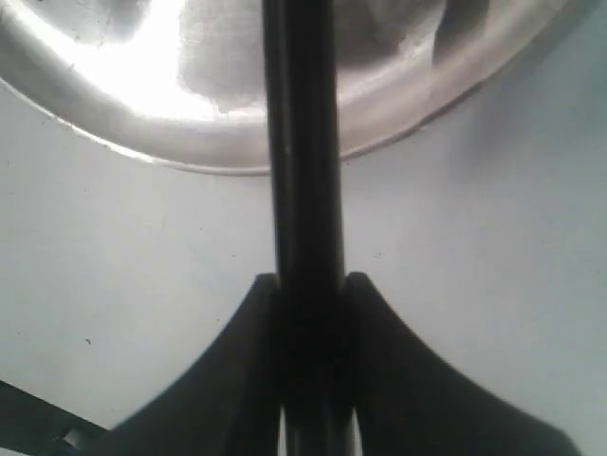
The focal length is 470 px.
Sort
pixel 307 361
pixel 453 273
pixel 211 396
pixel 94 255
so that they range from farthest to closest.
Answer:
1. pixel 94 255
2. pixel 453 273
3. pixel 307 361
4. pixel 211 396

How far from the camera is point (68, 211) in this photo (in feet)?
0.757

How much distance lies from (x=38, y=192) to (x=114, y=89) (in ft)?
0.278

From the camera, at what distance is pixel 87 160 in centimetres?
21.5

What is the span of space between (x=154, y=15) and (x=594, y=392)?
22.7cm

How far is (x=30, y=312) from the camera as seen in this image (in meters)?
0.270

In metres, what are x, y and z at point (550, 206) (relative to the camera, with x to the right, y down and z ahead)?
(0.090, 0.000, 0.171)

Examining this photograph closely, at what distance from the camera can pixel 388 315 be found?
0.094 m

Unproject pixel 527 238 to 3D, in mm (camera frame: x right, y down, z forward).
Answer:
(85, 12, 178)

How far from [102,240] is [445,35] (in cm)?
18.1

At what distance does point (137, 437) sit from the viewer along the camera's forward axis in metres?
0.060

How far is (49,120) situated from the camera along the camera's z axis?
21.1 cm

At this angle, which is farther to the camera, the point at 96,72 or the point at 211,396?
the point at 96,72

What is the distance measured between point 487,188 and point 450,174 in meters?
0.015

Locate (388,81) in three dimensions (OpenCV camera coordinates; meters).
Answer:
(0.030, -0.043, 0.162)

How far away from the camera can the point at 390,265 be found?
0.197m

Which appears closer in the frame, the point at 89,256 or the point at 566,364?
the point at 566,364

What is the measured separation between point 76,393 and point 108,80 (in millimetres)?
208

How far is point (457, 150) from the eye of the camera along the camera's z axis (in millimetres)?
171

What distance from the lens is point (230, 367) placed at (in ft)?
0.263

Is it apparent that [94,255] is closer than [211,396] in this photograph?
No

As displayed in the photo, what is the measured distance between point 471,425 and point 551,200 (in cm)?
13.3

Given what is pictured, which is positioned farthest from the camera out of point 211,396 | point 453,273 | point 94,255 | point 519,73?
point 94,255
